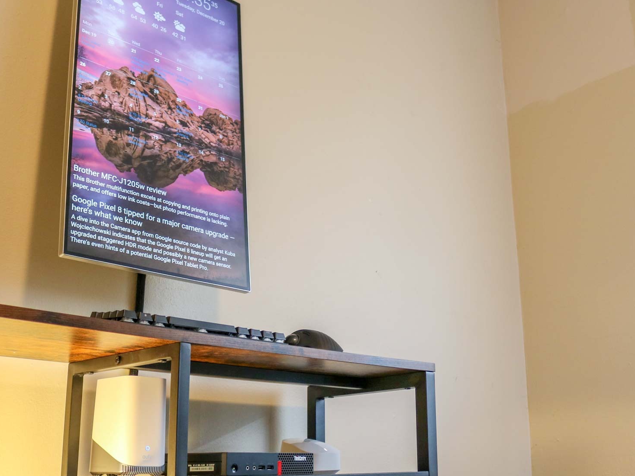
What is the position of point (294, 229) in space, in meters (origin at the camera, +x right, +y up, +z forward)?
(-0.07, 0.02, 1.96)

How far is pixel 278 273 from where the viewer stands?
6.18 feet

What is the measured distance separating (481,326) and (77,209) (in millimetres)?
1610

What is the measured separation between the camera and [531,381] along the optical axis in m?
2.56

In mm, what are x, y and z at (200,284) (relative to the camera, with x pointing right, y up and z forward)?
(-258, -103, 1516)

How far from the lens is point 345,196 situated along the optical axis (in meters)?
2.13

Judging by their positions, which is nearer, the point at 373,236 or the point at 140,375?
the point at 140,375

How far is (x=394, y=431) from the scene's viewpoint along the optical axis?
2081 millimetres

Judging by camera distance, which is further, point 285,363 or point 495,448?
point 495,448

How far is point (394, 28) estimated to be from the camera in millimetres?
2474

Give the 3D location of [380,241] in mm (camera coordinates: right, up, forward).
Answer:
(203, -10, 2189)

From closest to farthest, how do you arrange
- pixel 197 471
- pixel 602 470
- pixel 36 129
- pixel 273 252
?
pixel 197 471
pixel 36 129
pixel 273 252
pixel 602 470

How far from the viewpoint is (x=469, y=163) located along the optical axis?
8.59ft

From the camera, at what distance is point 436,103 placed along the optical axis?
2.55 metres

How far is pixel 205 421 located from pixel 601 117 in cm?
184

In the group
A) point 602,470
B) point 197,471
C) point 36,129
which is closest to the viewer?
point 197,471

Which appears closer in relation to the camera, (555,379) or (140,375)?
(140,375)

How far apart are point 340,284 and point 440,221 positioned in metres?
0.57

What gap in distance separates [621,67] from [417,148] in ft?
2.78

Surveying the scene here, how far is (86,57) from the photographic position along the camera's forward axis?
1.39 meters

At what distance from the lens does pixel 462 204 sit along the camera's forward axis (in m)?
2.54

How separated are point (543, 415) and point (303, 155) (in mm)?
1349

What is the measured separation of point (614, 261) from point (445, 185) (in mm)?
667
